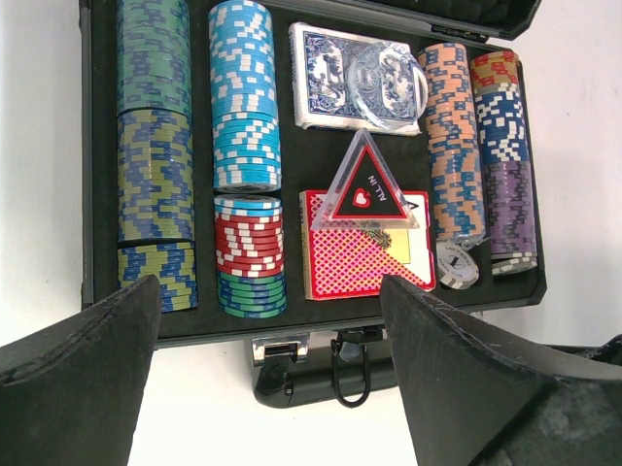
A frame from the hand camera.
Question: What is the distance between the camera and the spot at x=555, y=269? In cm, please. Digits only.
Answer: 43.1

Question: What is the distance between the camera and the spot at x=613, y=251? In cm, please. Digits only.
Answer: 47.5

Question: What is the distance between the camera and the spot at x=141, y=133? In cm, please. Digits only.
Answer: 20.5

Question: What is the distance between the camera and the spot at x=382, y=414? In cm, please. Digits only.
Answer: 32.6

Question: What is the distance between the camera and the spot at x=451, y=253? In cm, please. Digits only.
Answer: 31.5

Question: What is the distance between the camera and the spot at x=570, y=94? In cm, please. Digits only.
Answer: 47.2

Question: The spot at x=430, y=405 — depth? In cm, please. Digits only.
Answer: 10.6

